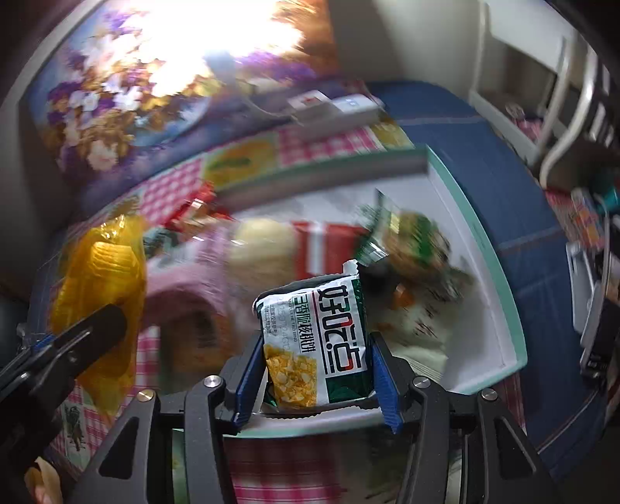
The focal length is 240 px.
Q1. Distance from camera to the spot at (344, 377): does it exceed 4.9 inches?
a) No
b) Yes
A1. a) No

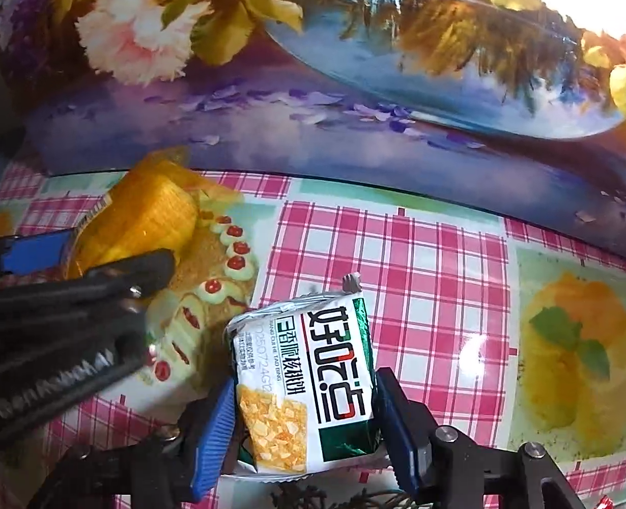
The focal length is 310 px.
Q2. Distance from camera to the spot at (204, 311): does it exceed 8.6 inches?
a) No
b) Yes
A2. a) No

